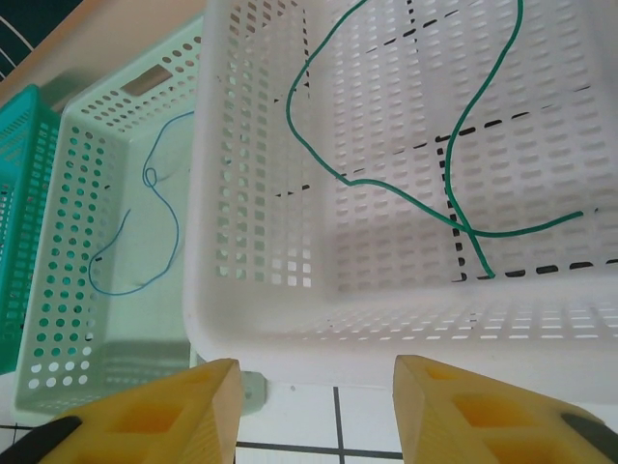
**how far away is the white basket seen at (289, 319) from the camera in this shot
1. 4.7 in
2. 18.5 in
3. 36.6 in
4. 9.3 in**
4

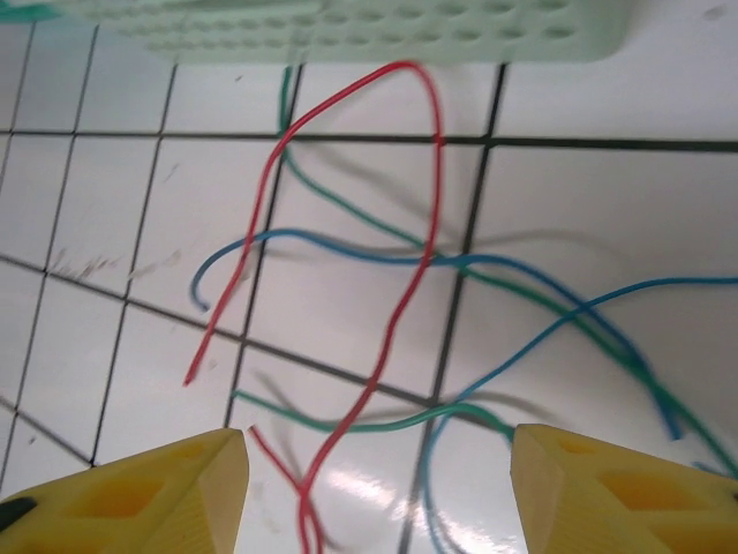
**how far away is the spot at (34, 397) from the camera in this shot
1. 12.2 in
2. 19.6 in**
1

